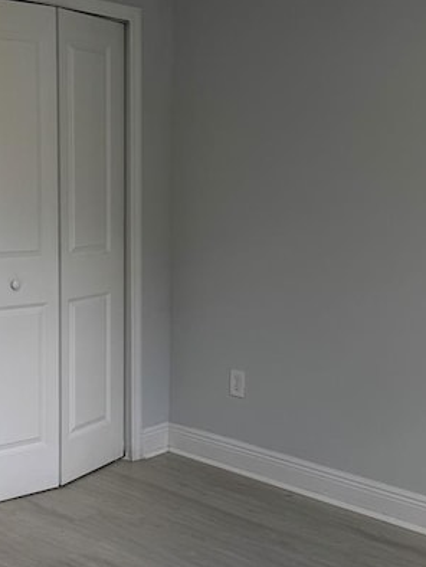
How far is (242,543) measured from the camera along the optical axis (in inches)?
126

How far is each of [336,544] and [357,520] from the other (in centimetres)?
26

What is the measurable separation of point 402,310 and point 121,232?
51.8 inches

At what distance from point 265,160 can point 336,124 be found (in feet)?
1.26

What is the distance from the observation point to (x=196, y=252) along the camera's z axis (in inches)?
159

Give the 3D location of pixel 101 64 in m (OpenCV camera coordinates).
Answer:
(-0.48, -0.95, 3.73)

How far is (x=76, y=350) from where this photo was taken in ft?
12.4

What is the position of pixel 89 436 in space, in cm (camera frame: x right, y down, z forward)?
(-55, 68, 387)

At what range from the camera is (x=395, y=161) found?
3.32m

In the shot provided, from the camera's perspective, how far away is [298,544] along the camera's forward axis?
10.5 feet

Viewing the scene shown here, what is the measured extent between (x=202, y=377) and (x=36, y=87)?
1528 millimetres

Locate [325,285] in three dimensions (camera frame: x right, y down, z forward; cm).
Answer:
(46, 1, 358)

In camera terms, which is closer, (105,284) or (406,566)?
(406,566)

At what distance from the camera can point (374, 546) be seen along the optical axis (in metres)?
3.21

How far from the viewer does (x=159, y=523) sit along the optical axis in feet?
11.1

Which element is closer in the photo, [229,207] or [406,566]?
[406,566]

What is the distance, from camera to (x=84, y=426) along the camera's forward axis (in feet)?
12.6

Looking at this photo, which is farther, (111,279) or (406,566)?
(111,279)

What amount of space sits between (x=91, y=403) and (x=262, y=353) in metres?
0.79

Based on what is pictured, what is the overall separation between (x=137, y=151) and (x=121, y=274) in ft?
1.83

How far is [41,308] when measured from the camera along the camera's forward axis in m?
3.58
